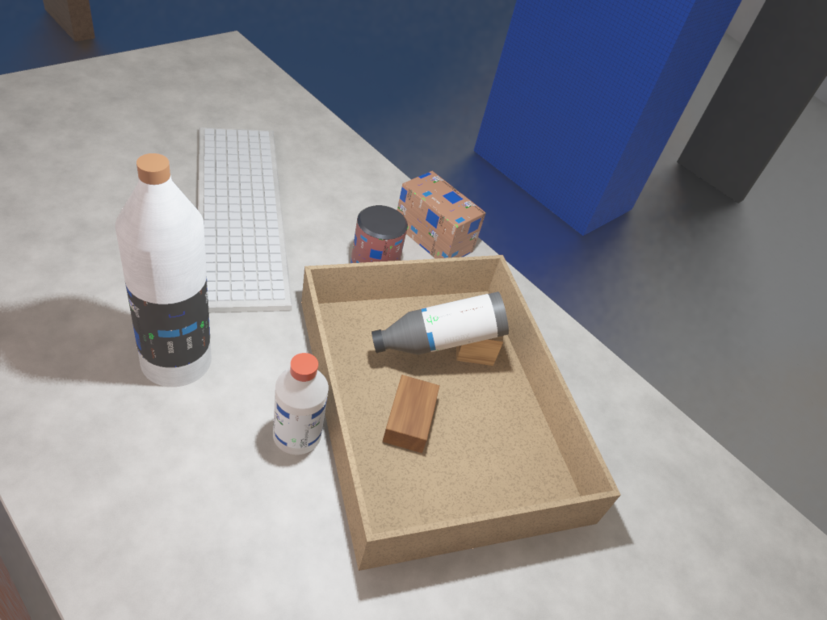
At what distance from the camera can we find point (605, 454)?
2.981 feet

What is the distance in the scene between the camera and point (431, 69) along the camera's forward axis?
283.2cm

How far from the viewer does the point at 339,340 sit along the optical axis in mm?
955

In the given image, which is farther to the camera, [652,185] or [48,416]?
[652,185]

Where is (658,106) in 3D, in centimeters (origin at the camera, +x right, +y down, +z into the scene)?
(70.6, -58.5, 196.4)

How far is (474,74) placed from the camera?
9.416 ft

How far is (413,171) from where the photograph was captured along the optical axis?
7.627 feet

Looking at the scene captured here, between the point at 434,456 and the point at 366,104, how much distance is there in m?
1.96

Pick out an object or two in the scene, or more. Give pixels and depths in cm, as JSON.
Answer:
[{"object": "keyboard", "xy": [242, 221], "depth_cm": 106.3}, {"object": "bottle", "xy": [165, 276], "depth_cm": 71.9}]

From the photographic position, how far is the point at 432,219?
1.07 meters

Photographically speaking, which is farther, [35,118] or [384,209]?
[35,118]

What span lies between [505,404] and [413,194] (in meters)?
0.37

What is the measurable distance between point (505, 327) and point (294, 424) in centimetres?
29.7

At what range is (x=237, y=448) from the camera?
818 millimetres

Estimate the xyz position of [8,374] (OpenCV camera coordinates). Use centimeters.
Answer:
(-49.3, 7.8, 83.0)

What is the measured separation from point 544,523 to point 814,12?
6.872 feet

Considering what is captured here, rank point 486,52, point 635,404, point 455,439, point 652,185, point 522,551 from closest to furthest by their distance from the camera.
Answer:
point 522,551, point 455,439, point 635,404, point 652,185, point 486,52

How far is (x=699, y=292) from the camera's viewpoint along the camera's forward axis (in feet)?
7.09
